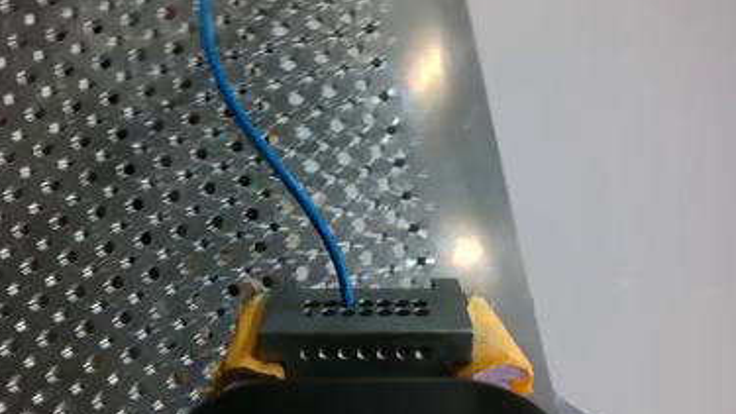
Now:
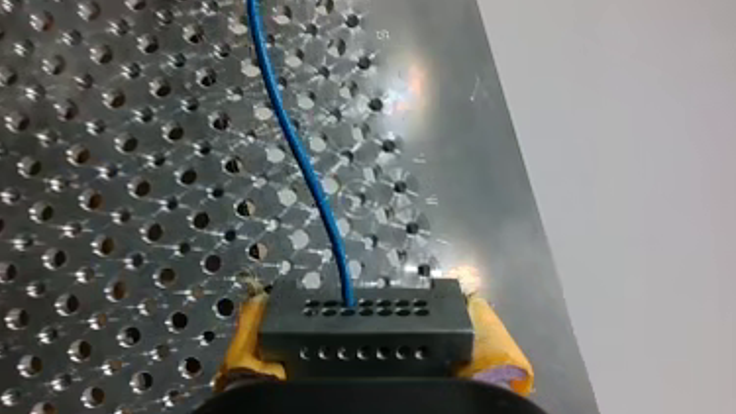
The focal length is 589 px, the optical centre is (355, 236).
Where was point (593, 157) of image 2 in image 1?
[562, 178]
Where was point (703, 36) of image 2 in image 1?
[660, 82]
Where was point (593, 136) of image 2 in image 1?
[563, 160]
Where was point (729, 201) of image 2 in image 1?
[671, 217]
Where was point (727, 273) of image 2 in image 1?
[665, 275]
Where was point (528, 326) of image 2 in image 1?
[500, 309]
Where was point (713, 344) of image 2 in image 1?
[649, 330]
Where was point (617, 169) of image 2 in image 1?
[580, 188]
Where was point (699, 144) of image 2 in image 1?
[650, 170]
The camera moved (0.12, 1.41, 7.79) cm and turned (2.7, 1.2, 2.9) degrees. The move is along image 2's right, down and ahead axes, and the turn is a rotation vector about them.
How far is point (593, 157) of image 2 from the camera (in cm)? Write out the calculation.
Match in image 1: (562, 178)
Lens distortion: small
With the camera's turn undone = (562, 178) rotated by (-2.7, -1.2, -2.9) degrees = (545, 196)
Disparity in x = 545 − 593 = -48 px
Pixels from centre = 545 − 355 = 190 px
Depth = (focal length × move right − pixels from centre × move ahead) / disparity = (589 × 0.12 − 190 × 7.79) / (-48) = (70.68 − 1480.1) / (-48) = -1409.42 / (-48) = 29.4 cm
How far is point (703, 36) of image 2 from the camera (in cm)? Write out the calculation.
Match in image 1: (660, 82)
Lens distortion: small
With the camera's turn undone = (660, 82) rotated by (-2.7, -1.2, -2.9) degrees = (634, 98)
Disparity in x = 634 − 703 = -69 px
Pixels from centre = 634 − 355 = 279 px
Depth = (focal length × move right − pixels from centre × move ahead) / disparity = (589 × 0.12 − 279 × 7.79) / (-69) = (70.68 − 2173.41) / (-69) = -2102.73 / (-69) = 30.5 cm
